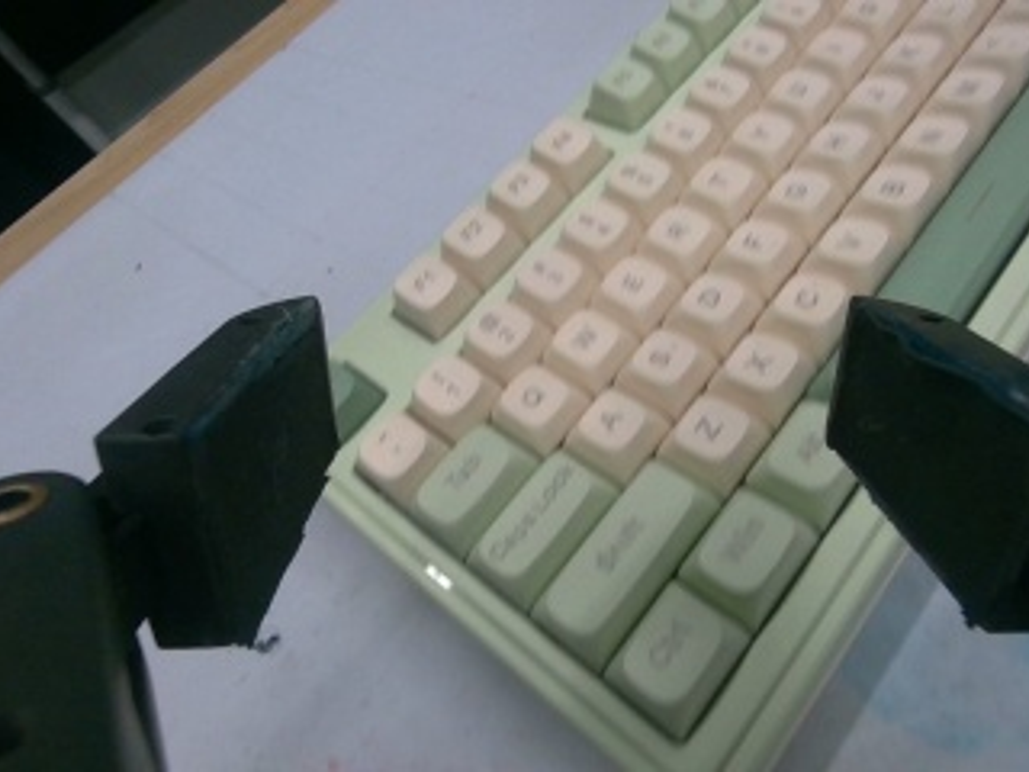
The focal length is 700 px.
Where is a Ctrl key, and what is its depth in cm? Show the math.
Position in the image: (676, 657)
Endpoints: (643, 708), (713, 608)
Size in pixels = sqrt((713 - 643)^2 + (708 - 608)^2) = 122 px
Real size ≈ 2.1 cm
Distance = focal length * real size / size in pixels = 700 * 2.1 / 122 = 12.0 cm
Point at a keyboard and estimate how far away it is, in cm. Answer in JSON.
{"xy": [815, 152], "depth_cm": 17.5}
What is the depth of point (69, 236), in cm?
33.4
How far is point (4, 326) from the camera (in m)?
0.307
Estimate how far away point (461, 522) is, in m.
0.148
